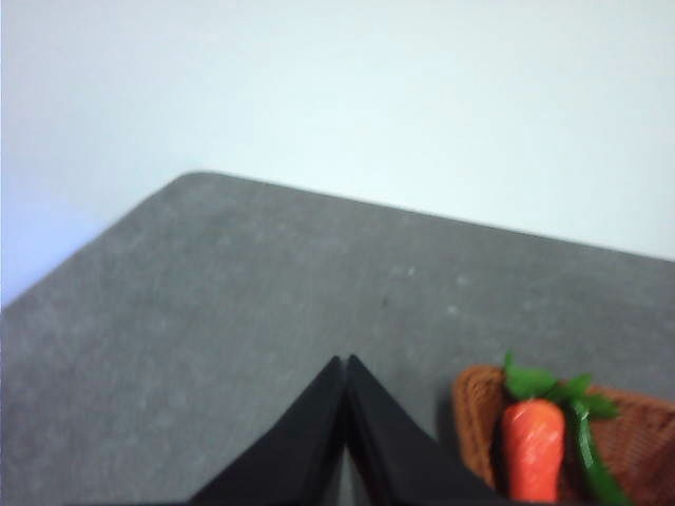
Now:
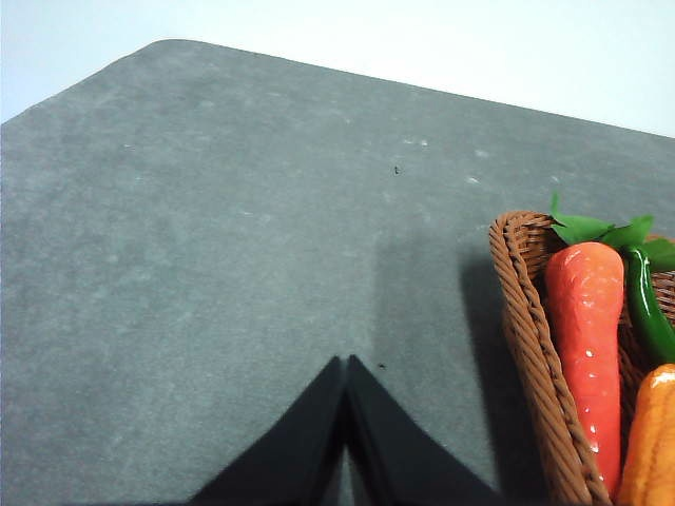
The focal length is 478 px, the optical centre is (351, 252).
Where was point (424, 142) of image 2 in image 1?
[412, 270]
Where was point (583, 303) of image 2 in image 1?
[527, 458]
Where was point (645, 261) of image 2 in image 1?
[586, 415]
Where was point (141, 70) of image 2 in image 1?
[169, 206]
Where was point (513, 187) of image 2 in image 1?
[488, 316]
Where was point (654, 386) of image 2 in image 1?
out of view
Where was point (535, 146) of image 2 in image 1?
[512, 270]
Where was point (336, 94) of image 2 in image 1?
[337, 222]
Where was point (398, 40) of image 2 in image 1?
[391, 173]
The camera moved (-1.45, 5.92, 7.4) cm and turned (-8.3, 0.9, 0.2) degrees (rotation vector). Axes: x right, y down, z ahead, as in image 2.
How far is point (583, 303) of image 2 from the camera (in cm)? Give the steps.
In image 1: (527, 458)
Lens distortion: small
Corrected for the turn = (527, 458) rotated by (8.3, -0.9, -0.2) degrees = (511, 379)
Shift in y = 379 − 303 = 76 px
Pixels from centre = 379 − 252 = 127 px
Depth = (focal length × move down − pixels from centre × move ahead) ÷ shift = (478 × 5.92 − 127 × 7.4) ÷ 76 = (2829.76 − 939.8) ÷ 76 = 1889.96 ÷ 76 = 24.9 cm
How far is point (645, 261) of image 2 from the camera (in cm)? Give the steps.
In image 1: (586, 415)
Lens distortion: small
Corrected for the turn = (586, 415) rotated by (8.3, -0.9, -0.2) degrees = (569, 339)
Shift in y = 339 − 261 = 78 px
Pixels from centre = 339 − 252 = 87 px
Depth = (focal length × move down − pixels from centre × move ahead) ÷ shift = (478 × 5.92 − 87 × 7.4) ÷ 78 = (2829.76 − 643.8) ÷ 78 = 2185.96 ÷ 78 = 28.0 cm
